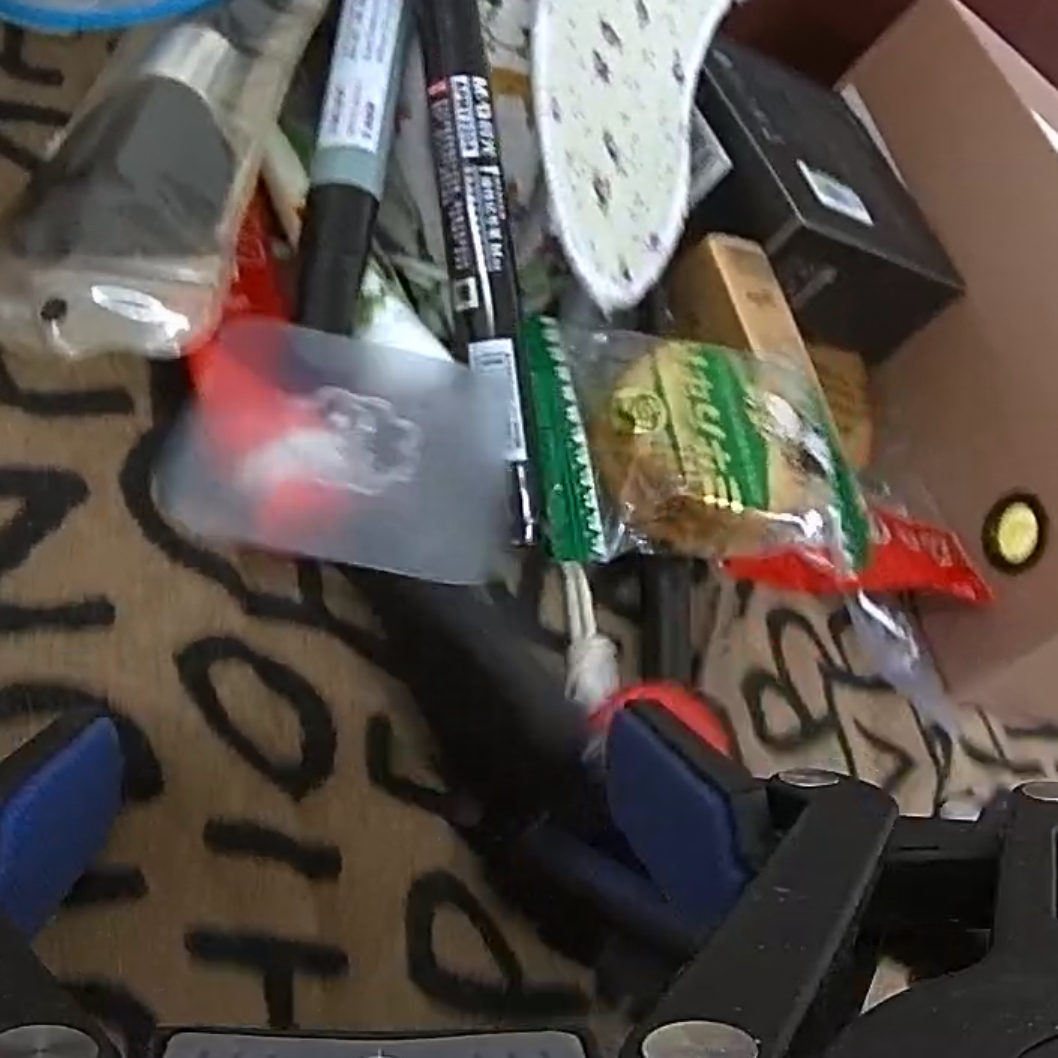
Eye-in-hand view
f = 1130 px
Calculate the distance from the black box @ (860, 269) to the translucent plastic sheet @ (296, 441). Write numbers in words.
Two hundred twelve millimetres

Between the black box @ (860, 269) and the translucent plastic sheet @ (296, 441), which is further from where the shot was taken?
The black box

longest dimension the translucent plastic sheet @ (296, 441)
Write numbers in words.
Sixty-five millimetres

